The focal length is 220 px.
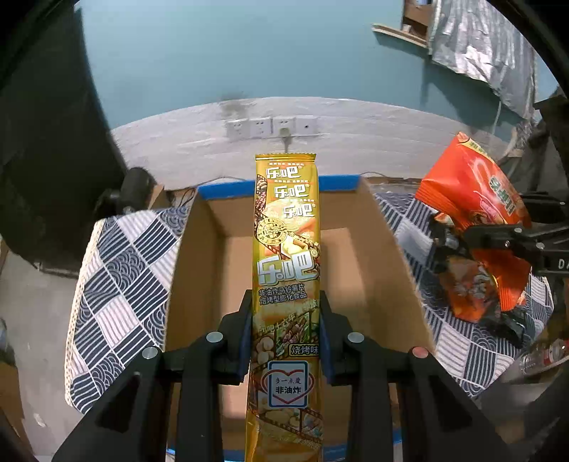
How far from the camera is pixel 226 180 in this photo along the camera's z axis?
92.2cm

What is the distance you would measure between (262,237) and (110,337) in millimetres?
336

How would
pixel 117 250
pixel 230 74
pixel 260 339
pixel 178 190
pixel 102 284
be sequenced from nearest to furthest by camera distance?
1. pixel 260 339
2. pixel 102 284
3. pixel 117 250
4. pixel 230 74
5. pixel 178 190

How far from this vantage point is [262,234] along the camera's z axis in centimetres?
11.4

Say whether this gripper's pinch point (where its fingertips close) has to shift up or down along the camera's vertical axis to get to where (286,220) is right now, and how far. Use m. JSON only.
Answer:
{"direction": "up", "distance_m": 0.045}

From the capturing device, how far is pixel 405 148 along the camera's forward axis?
0.82m

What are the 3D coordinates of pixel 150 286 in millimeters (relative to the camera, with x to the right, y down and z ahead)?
(-218, 77, 306)

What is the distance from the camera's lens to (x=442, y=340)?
0.769 ft

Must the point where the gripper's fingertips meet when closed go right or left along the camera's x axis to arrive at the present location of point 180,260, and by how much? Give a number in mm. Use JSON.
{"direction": "left", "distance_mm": 108}

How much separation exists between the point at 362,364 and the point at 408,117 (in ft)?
3.19

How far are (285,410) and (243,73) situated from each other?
0.80 meters

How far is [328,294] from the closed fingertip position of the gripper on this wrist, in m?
0.18

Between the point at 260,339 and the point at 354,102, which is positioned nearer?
the point at 260,339

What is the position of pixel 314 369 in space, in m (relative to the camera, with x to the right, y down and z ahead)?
(0.015, 0.062, 0.090)

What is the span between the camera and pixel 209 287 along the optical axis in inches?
11.05

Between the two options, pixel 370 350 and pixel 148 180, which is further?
pixel 148 180

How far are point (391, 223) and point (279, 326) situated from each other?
1.100ft

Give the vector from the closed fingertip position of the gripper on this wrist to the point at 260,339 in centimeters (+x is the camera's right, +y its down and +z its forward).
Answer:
(-1.0, 1.1, -3.9)

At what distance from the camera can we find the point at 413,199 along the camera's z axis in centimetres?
38.4

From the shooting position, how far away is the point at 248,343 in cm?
8.7

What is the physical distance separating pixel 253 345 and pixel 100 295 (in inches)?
14.36

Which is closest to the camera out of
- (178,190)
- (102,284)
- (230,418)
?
(230,418)

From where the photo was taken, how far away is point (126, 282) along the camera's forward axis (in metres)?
0.30

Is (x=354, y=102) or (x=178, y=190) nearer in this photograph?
(x=354, y=102)

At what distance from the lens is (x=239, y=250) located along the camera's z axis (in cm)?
34.3

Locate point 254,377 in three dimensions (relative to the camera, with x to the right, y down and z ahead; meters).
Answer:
(-0.014, 0.065, 0.088)

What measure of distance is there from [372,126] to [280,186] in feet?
2.72
